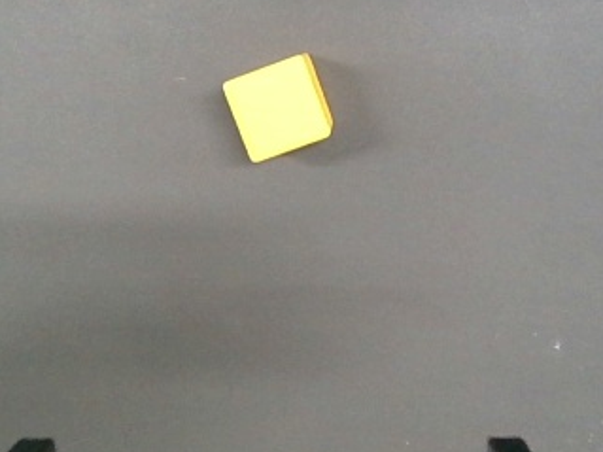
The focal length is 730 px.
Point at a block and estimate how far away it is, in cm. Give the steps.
Position in the image: (276, 99)
Endpoints: (237, 122), (323, 92)
Apparent size = sqrt((323 - 237)^2 + (122 - 92)^2) = 91 px
Actual size: about 5.3 cm
Distance from the camera = focal length * actual size / apparent size = 730 * 5.3 / 91 = 42.5 cm
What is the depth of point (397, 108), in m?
0.47
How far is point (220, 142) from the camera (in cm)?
48.5
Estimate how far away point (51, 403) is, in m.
0.54
